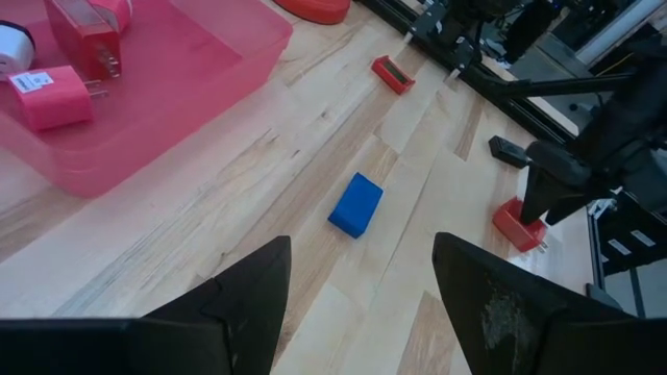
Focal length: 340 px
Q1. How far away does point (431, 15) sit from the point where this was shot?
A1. 63 centimetres.

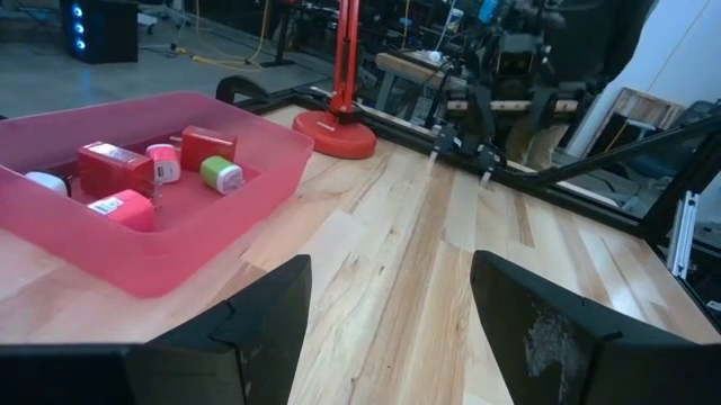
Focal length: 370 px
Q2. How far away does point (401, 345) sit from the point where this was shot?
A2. 30 centimetres.

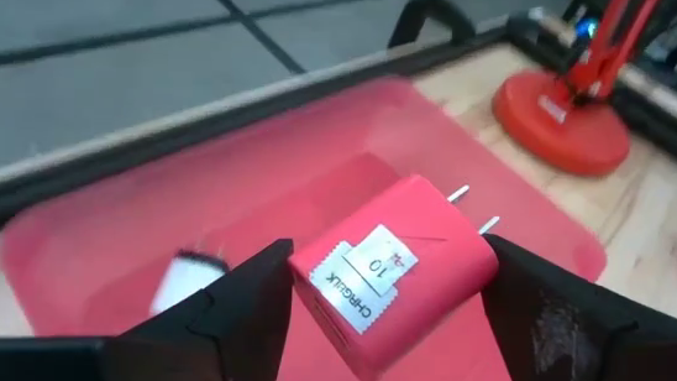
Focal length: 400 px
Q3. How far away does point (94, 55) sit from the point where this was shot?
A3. 155 centimetres.

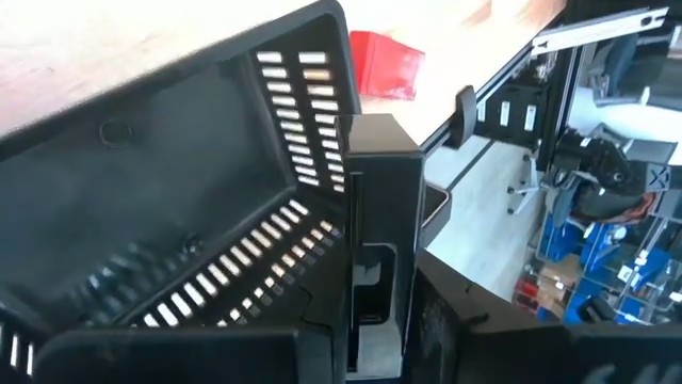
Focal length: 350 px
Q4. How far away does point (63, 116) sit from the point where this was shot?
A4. 8 centimetres.

